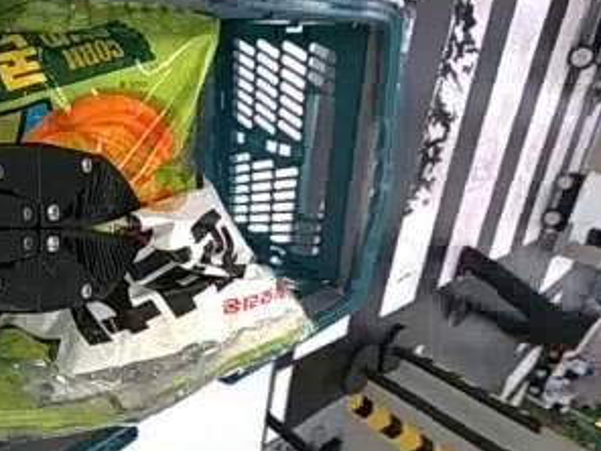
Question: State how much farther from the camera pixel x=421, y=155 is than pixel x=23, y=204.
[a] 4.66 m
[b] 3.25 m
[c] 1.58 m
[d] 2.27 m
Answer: d

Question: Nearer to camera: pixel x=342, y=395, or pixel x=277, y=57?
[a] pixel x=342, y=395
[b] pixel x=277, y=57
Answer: b

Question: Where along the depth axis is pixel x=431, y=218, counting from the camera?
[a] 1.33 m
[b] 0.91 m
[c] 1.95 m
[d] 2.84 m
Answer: d

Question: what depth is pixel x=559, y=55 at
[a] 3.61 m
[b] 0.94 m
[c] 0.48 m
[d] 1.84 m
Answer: a

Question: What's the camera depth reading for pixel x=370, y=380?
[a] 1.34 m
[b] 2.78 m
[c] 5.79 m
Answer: b

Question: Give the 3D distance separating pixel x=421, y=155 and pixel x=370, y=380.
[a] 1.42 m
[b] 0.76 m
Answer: a

